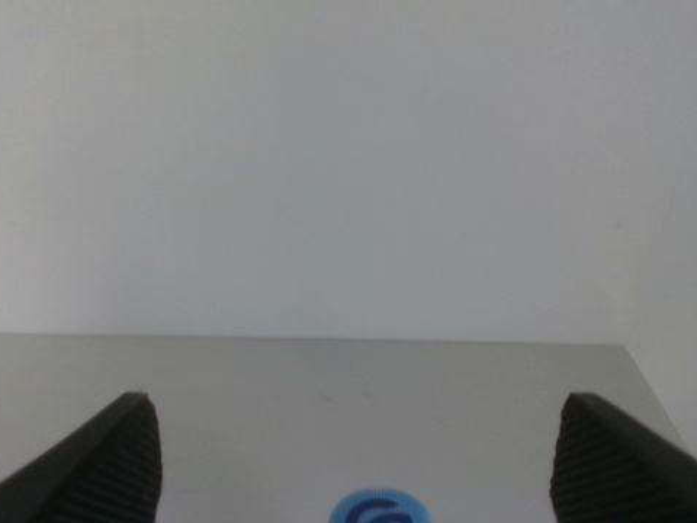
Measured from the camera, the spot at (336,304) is 61.5 cm away.
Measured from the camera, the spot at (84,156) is 56.6 cm away.
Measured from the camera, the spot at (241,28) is 52.6 cm away.
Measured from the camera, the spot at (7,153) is 56.7 cm away.
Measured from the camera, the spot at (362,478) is 45.8 cm away.
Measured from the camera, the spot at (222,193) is 57.6 cm away.
